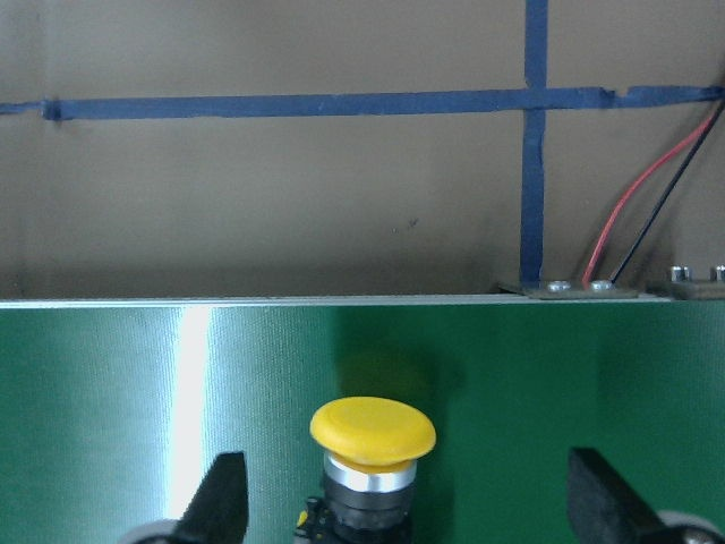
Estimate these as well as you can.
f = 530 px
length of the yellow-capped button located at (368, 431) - 4.0 cm
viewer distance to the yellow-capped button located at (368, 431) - 16.6 cm
